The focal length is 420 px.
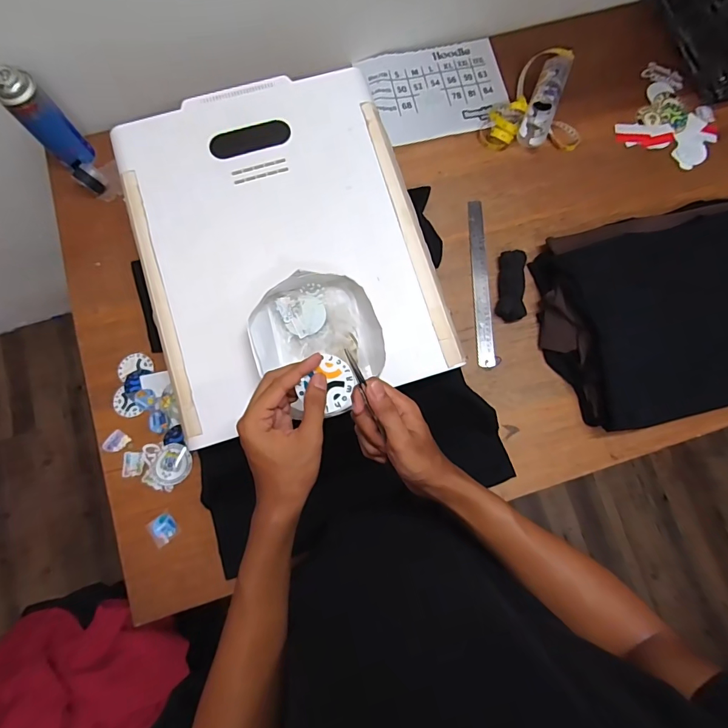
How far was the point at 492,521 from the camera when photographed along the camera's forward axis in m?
0.414

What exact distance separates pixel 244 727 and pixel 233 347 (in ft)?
1.358

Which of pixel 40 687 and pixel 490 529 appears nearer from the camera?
pixel 490 529

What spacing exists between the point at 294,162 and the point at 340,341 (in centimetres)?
28.9

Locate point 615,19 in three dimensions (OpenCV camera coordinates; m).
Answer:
(0.528, -0.725, 0.872)

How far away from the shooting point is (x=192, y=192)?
0.612 meters

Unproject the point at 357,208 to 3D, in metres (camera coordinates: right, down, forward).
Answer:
(-0.009, -0.230, 0.613)

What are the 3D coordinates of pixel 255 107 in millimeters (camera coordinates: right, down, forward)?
(-168, -396, 642)

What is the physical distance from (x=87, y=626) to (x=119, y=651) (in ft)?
0.265

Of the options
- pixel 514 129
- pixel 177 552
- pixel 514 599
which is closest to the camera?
pixel 514 599

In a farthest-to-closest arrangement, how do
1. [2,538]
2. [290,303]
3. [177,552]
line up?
[2,538], [177,552], [290,303]

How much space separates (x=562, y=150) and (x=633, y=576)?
1.438m

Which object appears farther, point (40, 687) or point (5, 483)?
point (5, 483)

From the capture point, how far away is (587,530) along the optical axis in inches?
59.10

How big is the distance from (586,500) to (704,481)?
441 mm

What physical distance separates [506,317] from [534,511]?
971 mm

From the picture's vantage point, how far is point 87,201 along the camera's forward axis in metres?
0.796

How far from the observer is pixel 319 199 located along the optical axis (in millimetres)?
618

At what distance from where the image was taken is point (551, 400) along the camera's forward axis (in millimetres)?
747

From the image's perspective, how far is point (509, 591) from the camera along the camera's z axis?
0.402m

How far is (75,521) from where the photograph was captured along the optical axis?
151.7 cm

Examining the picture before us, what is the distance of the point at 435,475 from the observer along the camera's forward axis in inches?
16.27

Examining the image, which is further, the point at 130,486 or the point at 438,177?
the point at 438,177
